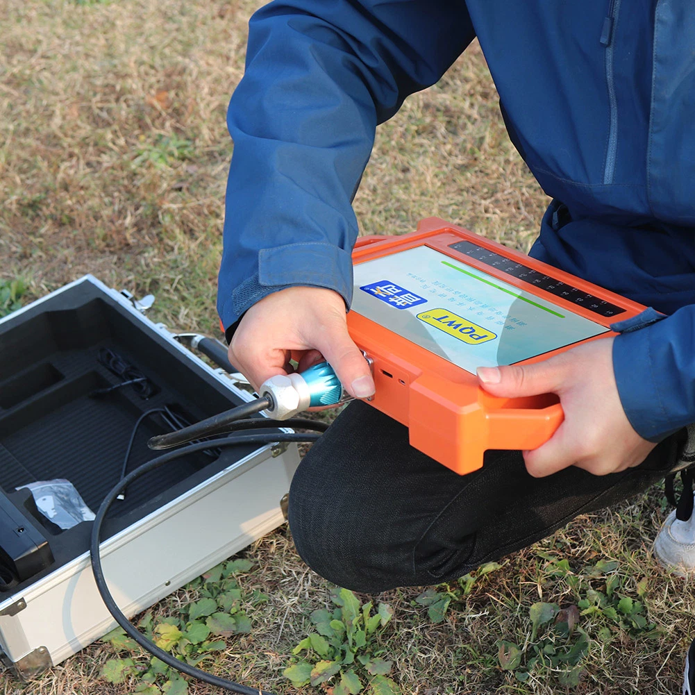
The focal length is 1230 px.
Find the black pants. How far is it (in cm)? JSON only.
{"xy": [431, 504], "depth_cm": 112.0}
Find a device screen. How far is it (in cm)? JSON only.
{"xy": [462, 310], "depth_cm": 107.9}
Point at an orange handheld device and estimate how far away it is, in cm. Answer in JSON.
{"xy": [466, 330], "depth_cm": 104.7}
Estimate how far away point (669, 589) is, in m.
1.247
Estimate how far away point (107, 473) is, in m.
1.372
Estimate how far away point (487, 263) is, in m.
1.157
